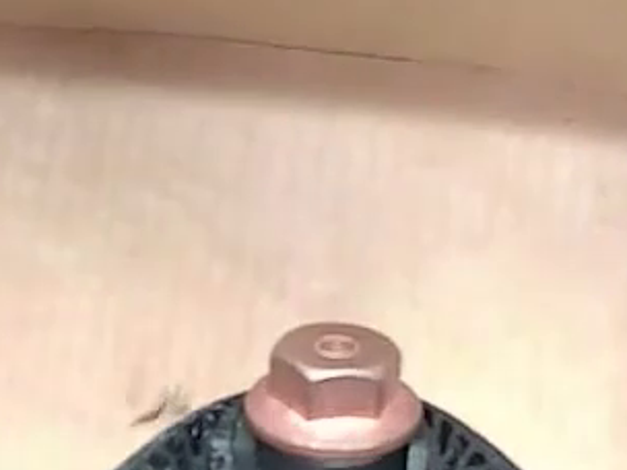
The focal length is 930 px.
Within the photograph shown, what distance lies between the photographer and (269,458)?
0.381 ft

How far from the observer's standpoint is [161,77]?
0.181 metres

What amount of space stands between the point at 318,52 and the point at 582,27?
0.161ft

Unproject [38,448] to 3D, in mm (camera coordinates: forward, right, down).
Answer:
(171, -50, 39)

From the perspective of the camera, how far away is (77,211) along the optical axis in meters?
0.179

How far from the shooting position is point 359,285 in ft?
0.552

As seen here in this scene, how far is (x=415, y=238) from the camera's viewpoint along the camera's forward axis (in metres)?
0.168

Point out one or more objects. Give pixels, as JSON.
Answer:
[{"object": "copper bolt", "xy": [333, 378]}]

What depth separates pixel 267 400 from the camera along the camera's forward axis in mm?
118

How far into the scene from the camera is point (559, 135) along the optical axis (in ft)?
0.551

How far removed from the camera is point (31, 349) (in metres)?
0.175

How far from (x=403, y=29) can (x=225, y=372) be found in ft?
0.225

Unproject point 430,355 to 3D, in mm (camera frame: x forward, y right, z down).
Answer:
(164, 21, 21)

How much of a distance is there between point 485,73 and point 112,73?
71 millimetres

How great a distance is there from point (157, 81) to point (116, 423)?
0.065 meters
